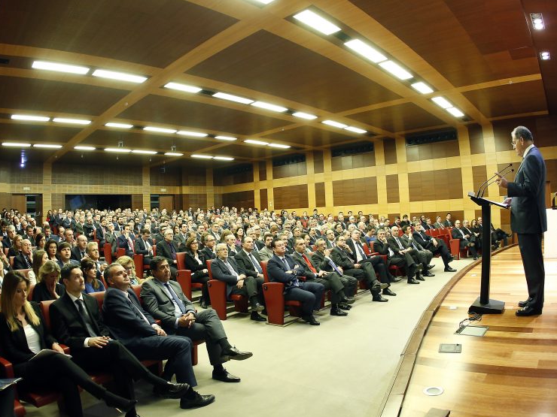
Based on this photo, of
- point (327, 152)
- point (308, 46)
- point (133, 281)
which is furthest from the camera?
point (327, 152)

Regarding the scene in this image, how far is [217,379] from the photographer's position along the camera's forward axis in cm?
281

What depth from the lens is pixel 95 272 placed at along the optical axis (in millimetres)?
3511

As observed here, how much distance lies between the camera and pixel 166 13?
501cm

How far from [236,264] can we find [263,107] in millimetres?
5953

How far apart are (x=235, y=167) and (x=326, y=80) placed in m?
11.6

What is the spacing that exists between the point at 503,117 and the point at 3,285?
45.1 ft

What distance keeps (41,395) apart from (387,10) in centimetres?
581

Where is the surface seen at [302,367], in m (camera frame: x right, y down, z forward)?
(0.18, 1.24, 3.02)

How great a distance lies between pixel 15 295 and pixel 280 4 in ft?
15.0

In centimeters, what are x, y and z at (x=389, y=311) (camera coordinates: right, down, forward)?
(133, 126, 488)

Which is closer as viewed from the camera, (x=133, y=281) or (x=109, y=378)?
(x=109, y=378)

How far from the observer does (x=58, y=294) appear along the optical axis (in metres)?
2.95

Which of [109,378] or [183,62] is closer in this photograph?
[109,378]

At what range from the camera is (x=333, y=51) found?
675 centimetres

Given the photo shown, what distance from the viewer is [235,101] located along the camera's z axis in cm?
922

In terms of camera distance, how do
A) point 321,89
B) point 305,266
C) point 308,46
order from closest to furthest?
point 305,266
point 308,46
point 321,89

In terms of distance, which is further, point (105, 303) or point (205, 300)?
point (205, 300)

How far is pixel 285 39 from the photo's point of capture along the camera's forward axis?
618 cm

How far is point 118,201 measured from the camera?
1736cm

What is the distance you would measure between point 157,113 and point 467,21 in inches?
265

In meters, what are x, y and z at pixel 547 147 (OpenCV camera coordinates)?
(7.80, -1.76, 12.44)

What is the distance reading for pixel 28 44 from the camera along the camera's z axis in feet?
17.7
